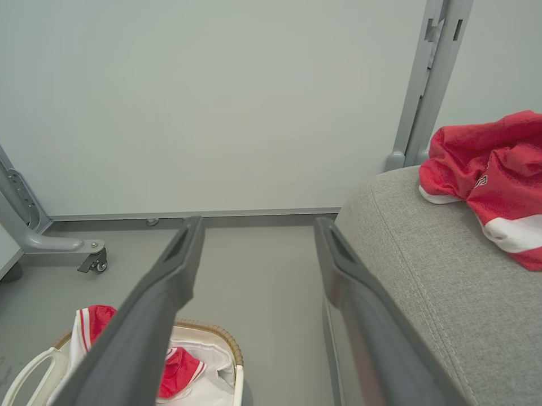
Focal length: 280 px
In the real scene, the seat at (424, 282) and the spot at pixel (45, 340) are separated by 28.7in, point to point.
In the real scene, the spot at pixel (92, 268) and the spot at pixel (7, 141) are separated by 15.2in, point to point.
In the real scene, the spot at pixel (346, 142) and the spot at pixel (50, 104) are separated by 27.1in, point to point.
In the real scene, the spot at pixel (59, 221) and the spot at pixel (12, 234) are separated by 6.5in, point to point.
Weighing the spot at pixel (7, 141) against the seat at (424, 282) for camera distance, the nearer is the seat at (424, 282).
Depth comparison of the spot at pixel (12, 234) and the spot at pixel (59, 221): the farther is the spot at pixel (59, 221).
